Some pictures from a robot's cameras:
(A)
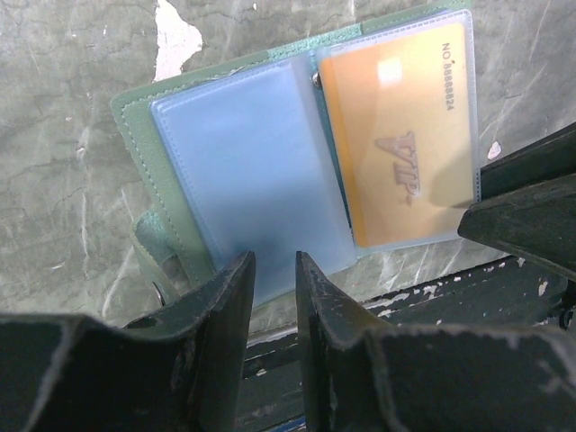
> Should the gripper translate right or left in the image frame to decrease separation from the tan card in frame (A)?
right
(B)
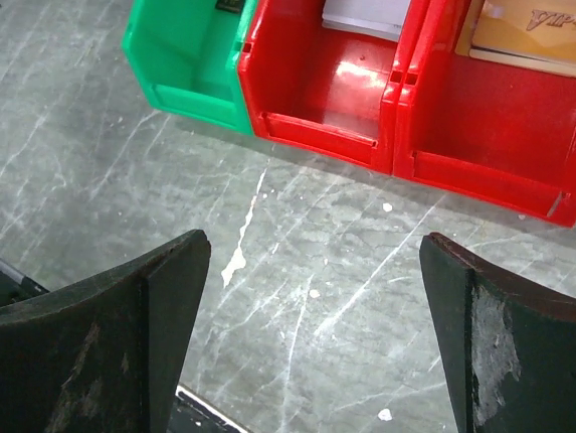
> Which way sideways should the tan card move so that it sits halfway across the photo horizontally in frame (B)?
left
